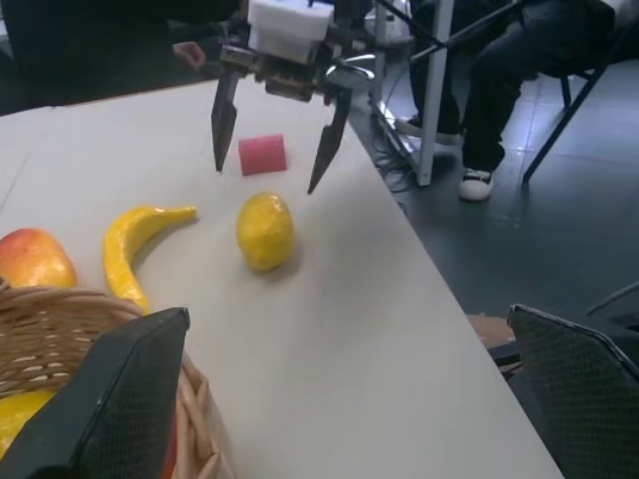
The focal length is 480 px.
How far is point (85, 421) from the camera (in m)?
0.06
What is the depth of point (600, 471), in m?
0.07
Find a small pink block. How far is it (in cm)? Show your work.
Location: (264, 154)
Endpoints: (240, 157), (285, 151)
Apparent size = sqrt((285 - 240)^2 + (157 - 151)^2) = 45 px
True size: about 4.6 cm
Distance = focal length * true size / apparent size = 480 * 4.6 / 45 = 49.1 cm
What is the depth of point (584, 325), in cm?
8.2
